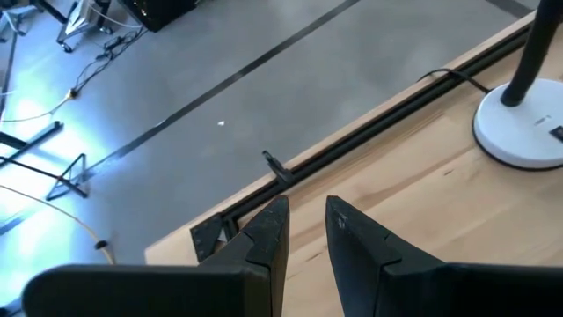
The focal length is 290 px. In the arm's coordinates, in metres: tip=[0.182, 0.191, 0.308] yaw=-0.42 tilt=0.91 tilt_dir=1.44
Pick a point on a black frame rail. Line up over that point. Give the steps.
Black frame rail: pixel (220, 224)
Spot straight below the gripper: (375, 287)
Error right in the picture ≈ -0.229 m
Error up in the picture ≈ 0.100 m
Picture right, in the arm's axes = (cos(yaw), sin(yaw)) = (cos(-0.42), sin(-0.42)) = (0.913, -0.408)
Picture up, in the arm's axes = (-sin(yaw), cos(yaw)) = (0.408, 0.913)
Move = error right × picture right + error up × picture up = -0.229 × (0.913, -0.408) + 0.100 × (0.408, 0.913) = (-0.168, 0.185) m
New position = tip + move = (0.182, 0.191) + (-0.168, 0.185) = (0.014, 0.376) m
Length of the move = √((-0.168)² + 0.185²) = 0.250 m
Lined up to begin with (within 0.02 m)? 0.250 ≥ 0.02, so no
